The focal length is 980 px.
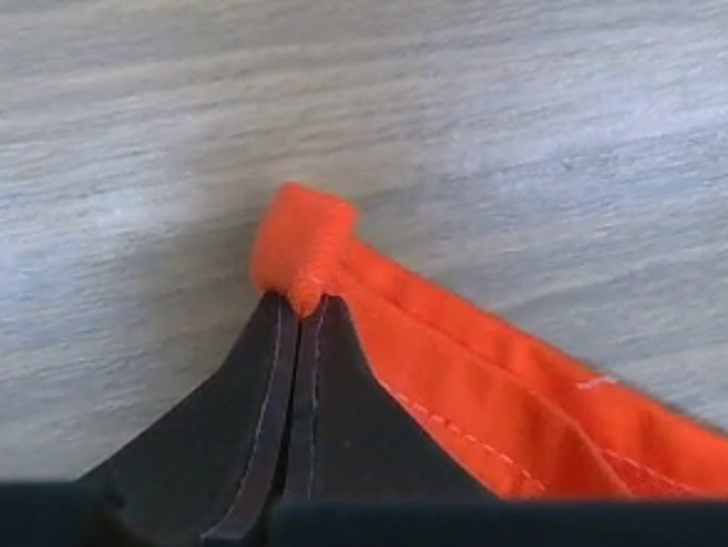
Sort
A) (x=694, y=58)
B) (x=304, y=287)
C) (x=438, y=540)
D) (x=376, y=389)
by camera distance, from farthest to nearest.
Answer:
1. (x=694, y=58)
2. (x=304, y=287)
3. (x=376, y=389)
4. (x=438, y=540)

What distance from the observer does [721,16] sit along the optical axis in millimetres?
165

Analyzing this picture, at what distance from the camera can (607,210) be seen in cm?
16.8

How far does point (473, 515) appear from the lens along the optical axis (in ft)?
0.112

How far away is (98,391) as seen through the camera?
164 mm

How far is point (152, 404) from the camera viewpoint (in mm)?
165

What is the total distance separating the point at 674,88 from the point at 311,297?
0.075m

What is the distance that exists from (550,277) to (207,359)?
0.060 m

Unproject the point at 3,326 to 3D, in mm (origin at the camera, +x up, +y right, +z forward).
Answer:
(-9, -60, 161)

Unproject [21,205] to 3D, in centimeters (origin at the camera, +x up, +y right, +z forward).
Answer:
(1.1, -5.6, 15.8)

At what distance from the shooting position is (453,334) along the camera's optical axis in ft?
0.541

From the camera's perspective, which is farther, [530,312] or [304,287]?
[530,312]

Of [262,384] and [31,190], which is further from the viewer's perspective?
[31,190]

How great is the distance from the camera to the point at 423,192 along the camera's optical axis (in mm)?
164

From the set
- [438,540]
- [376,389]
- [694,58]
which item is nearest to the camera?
[438,540]

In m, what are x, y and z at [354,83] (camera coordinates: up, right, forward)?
(0.032, -0.002, 0.161)

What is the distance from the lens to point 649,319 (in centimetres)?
17.2

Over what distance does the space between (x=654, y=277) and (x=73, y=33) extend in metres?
0.107

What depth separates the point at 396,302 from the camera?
0.535 feet

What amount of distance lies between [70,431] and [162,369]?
0.061 ft

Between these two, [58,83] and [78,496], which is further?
[58,83]
